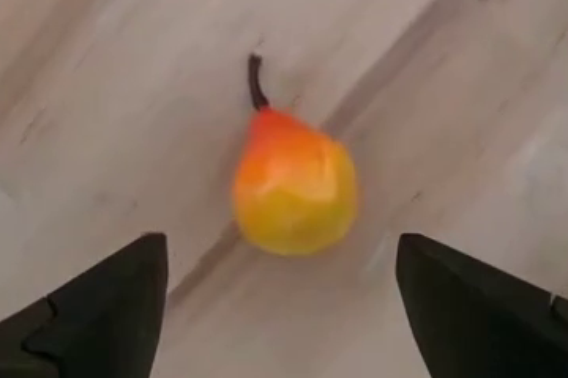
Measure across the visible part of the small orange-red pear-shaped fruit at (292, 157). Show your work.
Actual size ≈ 2.5 cm
Opposite edges: (243, 151), (353, 165)
Size in pixels = √((353 - 243)² + (165 - 151)²) = 111 px
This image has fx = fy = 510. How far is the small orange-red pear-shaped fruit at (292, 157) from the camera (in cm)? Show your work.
Depth = focal length · actual size / size in pixels = 510 · 2.5 / 111 = 11.5 cm
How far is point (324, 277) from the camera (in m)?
0.14
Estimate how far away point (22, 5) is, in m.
0.14
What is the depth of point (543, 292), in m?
0.08
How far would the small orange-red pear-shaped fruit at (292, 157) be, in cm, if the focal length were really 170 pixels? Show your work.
Depth = focal length · actual size / size in pixels = 170 · 2.5 / 111 = 3.8 cm
